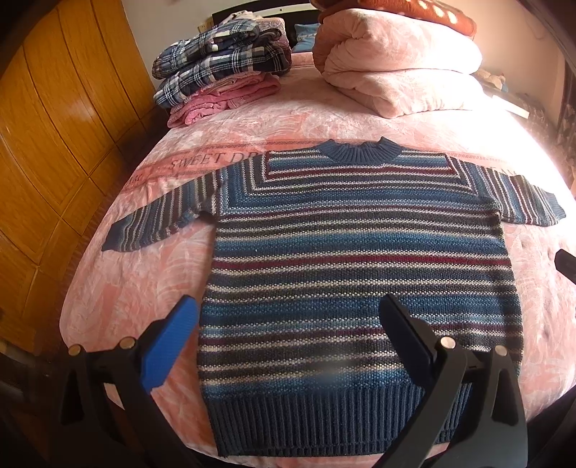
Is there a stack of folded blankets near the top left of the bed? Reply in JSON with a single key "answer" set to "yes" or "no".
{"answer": "yes"}
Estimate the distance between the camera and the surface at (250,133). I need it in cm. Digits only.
57.8
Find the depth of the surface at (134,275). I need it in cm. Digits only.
35.4
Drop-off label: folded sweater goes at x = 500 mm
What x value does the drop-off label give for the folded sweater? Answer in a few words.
500 mm
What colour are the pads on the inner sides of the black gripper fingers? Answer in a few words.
Blue
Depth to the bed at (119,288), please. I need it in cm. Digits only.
34.4
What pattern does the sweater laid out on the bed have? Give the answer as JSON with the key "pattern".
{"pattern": "horizontal stripes"}
